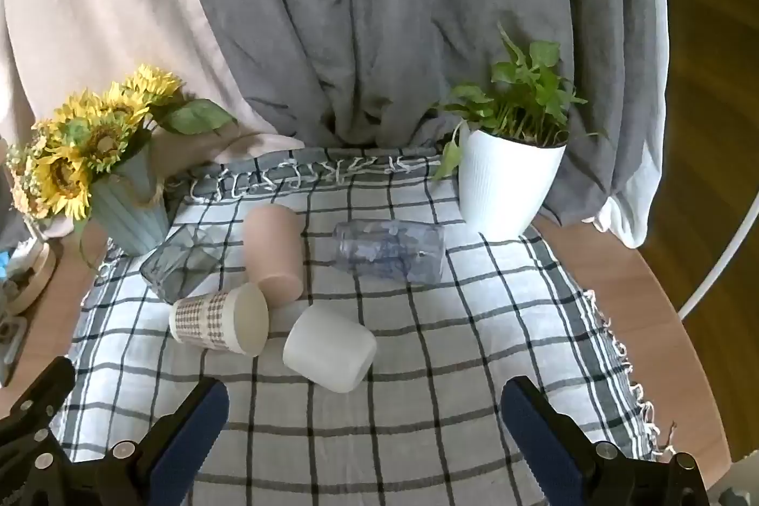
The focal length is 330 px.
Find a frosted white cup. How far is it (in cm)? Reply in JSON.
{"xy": [326, 347], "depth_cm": 27.1}
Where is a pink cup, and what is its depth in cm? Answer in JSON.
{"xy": [272, 228], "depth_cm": 36.5}
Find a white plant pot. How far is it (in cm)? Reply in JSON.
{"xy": [503, 176], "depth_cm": 35.2}
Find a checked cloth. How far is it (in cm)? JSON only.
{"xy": [395, 493], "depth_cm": 23.7}
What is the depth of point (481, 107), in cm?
30.9
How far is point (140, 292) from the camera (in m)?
0.392
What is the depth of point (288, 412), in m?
0.289
